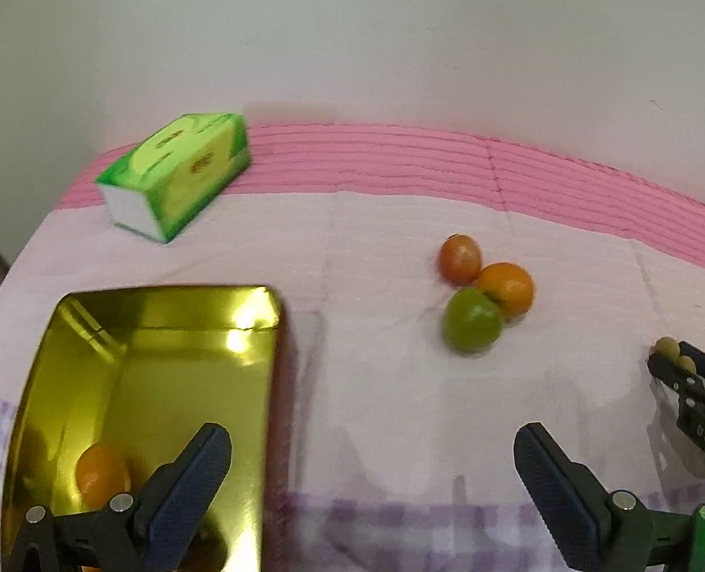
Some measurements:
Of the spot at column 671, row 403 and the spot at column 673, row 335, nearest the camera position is the spot at column 671, row 403.
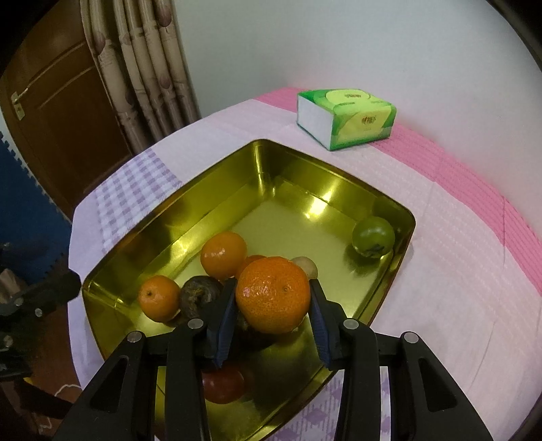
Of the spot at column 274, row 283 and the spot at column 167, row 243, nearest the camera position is the spot at column 274, row 283.
